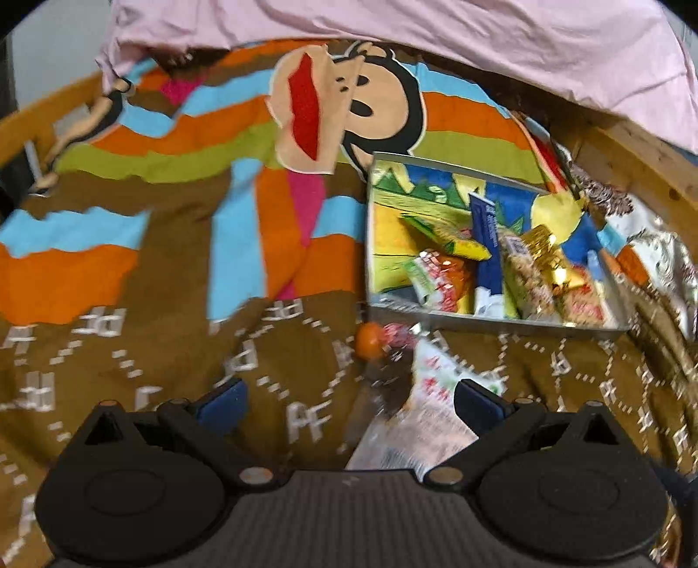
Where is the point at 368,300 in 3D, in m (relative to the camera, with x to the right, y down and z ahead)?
(0.015, -0.002, 0.286)

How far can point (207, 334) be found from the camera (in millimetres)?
205

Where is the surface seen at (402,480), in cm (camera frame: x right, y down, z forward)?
(1.1, 3.7, 6.0)

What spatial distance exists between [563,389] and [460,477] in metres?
0.28

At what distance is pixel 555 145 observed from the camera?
521 mm

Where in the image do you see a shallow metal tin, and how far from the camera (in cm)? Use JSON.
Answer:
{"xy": [493, 322], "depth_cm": 29.6}

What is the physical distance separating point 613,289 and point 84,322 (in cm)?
58.5

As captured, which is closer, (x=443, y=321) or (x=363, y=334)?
(x=363, y=334)

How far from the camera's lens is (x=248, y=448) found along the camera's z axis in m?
0.18

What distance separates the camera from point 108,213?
232 millimetres

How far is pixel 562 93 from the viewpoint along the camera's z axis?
0.49 m

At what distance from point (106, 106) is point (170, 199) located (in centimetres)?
32.7

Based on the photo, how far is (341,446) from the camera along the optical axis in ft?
0.63

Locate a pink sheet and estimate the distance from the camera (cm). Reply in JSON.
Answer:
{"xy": [436, 39], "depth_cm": 46.7}

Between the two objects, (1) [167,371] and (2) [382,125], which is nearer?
(1) [167,371]

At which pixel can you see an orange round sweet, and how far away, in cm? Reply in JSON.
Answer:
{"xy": [369, 341], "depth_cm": 25.5}

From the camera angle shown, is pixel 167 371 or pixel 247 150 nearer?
pixel 167 371

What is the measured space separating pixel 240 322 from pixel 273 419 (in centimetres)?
7.0

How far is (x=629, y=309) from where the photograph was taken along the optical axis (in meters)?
0.34

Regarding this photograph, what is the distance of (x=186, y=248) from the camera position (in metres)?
0.25
